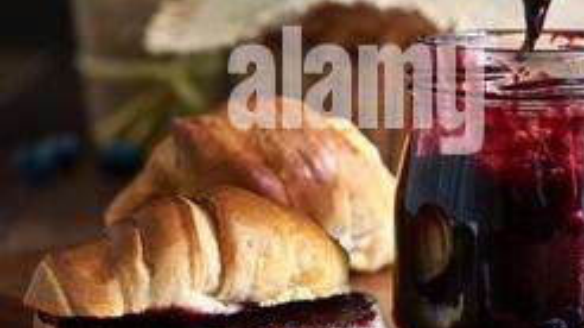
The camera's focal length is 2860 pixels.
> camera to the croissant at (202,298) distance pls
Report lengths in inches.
25.5
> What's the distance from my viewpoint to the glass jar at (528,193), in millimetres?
652
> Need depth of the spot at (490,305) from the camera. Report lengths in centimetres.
65.5
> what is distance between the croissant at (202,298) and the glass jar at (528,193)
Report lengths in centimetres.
7.8
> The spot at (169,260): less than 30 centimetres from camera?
no
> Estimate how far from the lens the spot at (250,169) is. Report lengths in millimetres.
722
